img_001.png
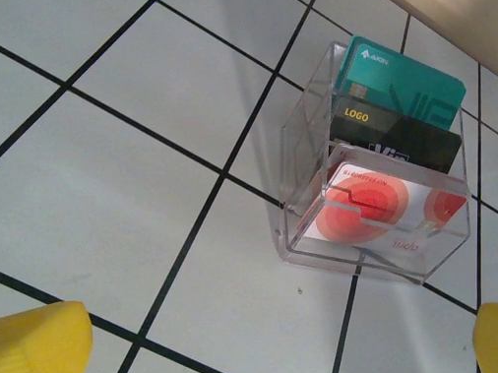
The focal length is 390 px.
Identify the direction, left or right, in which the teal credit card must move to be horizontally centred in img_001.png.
left
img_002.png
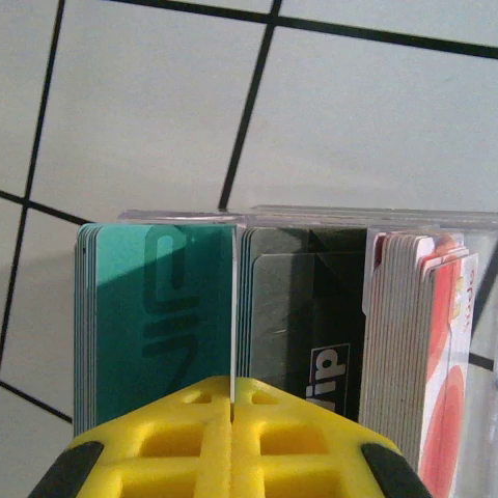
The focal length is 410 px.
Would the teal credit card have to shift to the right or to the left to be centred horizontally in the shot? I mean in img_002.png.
right
